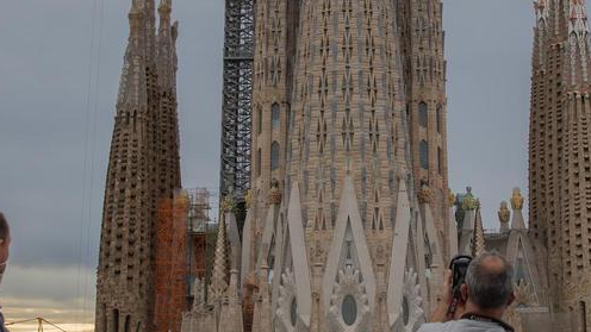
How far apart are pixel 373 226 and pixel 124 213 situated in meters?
10.6

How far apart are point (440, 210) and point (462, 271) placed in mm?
36072

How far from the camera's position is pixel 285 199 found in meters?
38.9

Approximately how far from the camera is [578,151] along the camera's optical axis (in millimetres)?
38584

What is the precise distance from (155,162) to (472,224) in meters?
13.4

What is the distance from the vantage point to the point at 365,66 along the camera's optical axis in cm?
3862

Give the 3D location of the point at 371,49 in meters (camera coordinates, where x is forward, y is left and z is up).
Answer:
(38.93, -2.87, 4.42)

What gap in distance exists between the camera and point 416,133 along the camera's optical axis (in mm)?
41410

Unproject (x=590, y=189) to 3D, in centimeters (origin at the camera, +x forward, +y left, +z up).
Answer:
(3809, -1100, -90)

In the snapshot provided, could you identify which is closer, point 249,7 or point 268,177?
point 268,177

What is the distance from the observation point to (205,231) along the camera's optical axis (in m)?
45.8

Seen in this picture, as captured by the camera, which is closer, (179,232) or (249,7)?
(179,232)

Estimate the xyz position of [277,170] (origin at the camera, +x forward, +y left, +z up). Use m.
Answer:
(40.82, 0.70, -0.17)

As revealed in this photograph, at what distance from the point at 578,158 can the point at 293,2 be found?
13.7 metres

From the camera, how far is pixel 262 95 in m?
42.3

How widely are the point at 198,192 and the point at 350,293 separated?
1410cm

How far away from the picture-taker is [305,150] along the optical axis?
38.3m

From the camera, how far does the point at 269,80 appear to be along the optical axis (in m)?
42.4

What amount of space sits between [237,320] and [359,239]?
4.99 metres

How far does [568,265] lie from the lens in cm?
3826
